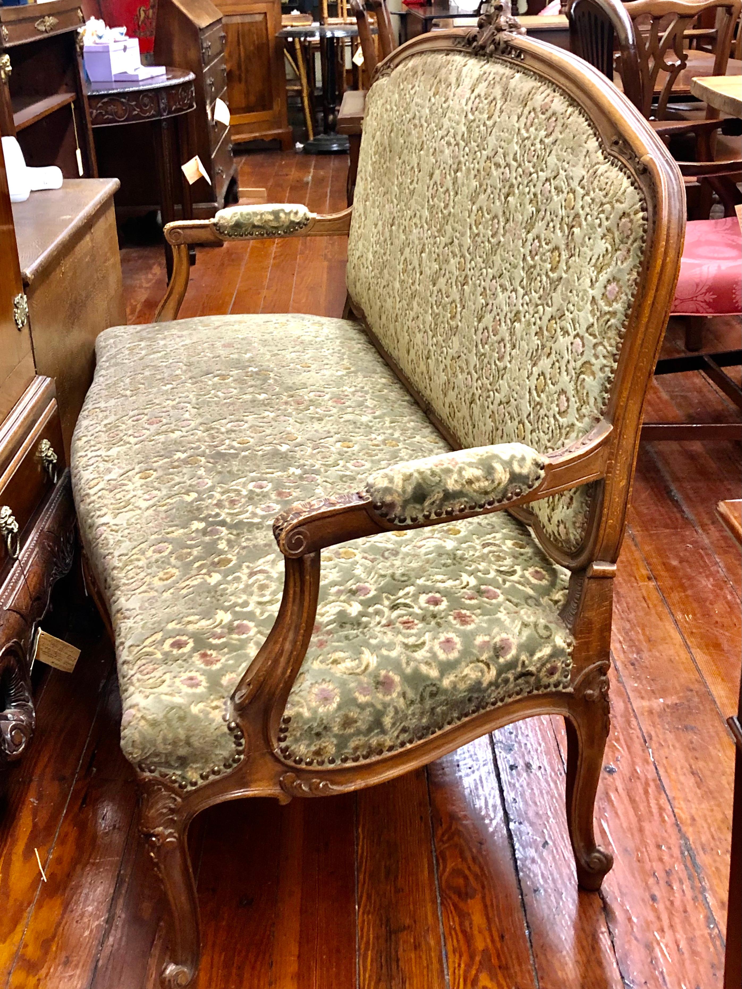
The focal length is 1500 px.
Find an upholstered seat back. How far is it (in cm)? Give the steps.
Location: (494, 253)
Edges: (442, 51), (573, 546)
Span in the image = √((573 - 442)² + (546 - 51)²) = 512 px
Actual span ≈ 73.5 cm
Depth = focal length · actual span / span in the image = 1500 · 73.5 / 512 = 215.3 cm
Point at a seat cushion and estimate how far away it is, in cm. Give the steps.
Location: (222, 557)
Edges: (91, 387), (495, 699)
Span in the image = √((495 - 91)² + (699 - 387)²) = 510 px
Actual span ≈ 72.2 cm
Depth = focal length · actual span / span in the image = 1500 · 72.2 / 510 = 212.4 cm
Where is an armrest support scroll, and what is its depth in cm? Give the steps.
Location: (445, 498)
Edges: (273, 533), (609, 450)
Span in the image = √((609 - 273)² + (533 - 450)²) = 346 px
Actual span ≈ 42.2 cm
Depth = focal length · actual span / span in the image = 1500 · 42.2 / 346 = 182.9 cm
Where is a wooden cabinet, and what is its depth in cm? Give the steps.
Location: (70, 282)
Edges: (68, 456), (70, 179)
Span in the image = √((70 - 68)² + (456 - 179)²) = 277 px
Actual span ≈ 51.1 cm
Depth = focal length · actual span / span in the image = 1500 · 51.1 / 277 = 276.7 cm
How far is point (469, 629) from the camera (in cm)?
196.0
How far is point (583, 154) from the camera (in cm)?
193.8
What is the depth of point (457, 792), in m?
2.37
